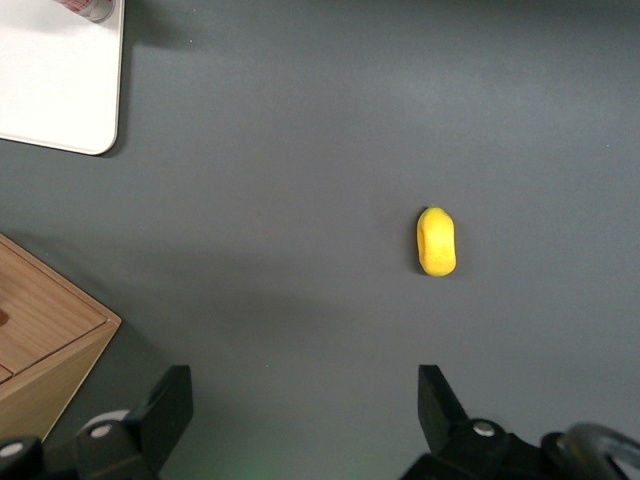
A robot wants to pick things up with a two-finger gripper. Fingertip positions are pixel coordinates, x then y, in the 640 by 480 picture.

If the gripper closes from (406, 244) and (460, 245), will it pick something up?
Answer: Yes

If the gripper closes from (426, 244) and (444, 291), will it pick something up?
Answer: No

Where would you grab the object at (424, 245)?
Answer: [[408, 242], [457, 238]]

